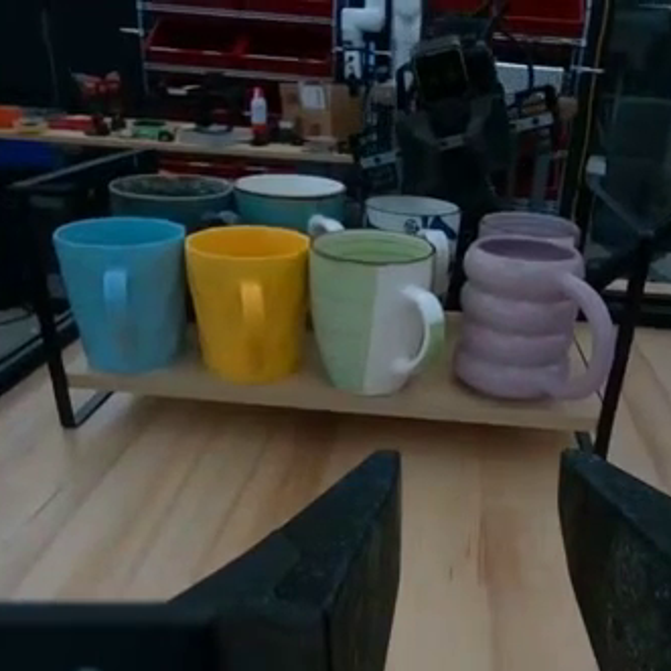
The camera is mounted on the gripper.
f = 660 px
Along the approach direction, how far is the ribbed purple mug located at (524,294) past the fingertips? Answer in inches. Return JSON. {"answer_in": 13.4}
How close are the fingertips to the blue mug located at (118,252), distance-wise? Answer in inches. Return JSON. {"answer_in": 15.9}
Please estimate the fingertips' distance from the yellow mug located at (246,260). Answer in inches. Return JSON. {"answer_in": 14.2}
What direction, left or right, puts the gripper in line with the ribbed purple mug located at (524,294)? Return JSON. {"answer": "right"}
